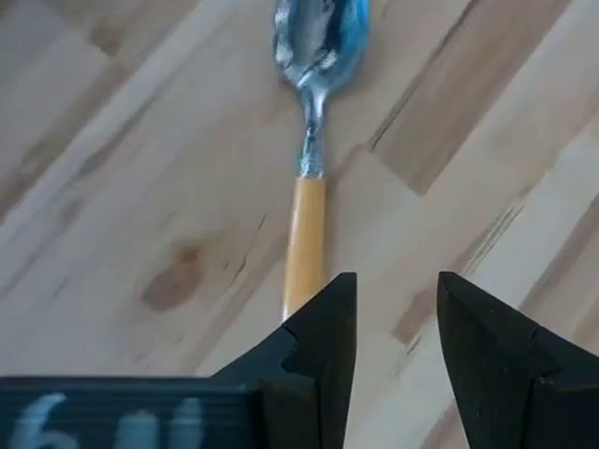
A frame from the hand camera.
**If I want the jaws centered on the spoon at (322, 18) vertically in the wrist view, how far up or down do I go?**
up by 7.6 cm

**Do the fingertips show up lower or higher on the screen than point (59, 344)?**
higher

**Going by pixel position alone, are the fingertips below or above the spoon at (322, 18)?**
below

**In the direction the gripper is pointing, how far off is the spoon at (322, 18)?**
10.8 cm

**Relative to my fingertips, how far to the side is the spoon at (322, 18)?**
left by 2.9 cm

